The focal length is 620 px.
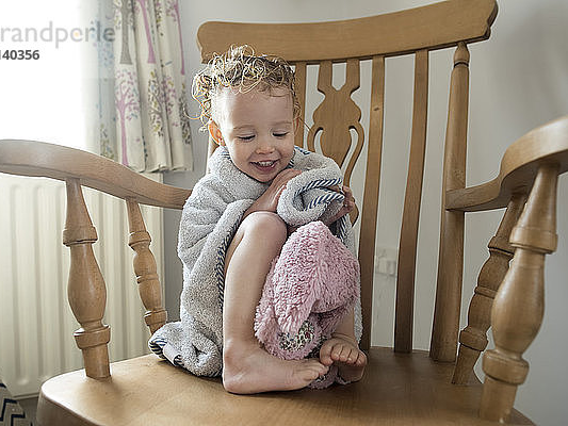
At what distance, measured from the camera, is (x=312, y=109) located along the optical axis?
1700mm

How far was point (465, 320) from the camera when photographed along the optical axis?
131cm

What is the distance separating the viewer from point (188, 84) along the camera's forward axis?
5.90ft

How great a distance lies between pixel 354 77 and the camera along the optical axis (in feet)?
3.97

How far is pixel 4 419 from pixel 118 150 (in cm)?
71

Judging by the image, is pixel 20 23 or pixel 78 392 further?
pixel 20 23

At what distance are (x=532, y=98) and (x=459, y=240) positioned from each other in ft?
1.05

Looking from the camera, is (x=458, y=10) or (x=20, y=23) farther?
(x=20, y=23)

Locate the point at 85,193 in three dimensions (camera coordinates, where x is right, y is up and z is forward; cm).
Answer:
(-52, 5, 161)

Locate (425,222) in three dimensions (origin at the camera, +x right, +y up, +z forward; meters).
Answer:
(0.32, -0.02, 1.42)

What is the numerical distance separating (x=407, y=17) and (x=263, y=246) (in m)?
0.58

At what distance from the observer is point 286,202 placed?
883mm

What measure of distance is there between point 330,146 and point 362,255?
23 cm

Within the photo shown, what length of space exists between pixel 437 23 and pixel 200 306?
650 mm

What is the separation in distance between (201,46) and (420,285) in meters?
0.72

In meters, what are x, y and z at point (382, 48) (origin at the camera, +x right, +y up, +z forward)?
(0.19, 0.31, 1.17)

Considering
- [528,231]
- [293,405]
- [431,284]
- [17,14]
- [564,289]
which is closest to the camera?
[528,231]

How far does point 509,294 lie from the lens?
0.57 metres

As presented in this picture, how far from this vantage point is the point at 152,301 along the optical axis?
0.99 m

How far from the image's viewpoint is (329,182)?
36.4 inches

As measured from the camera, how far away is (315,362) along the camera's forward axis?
2.61ft

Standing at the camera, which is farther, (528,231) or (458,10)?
(458,10)

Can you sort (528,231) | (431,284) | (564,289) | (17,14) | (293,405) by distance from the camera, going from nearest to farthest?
(528,231) → (293,405) → (564,289) → (431,284) → (17,14)
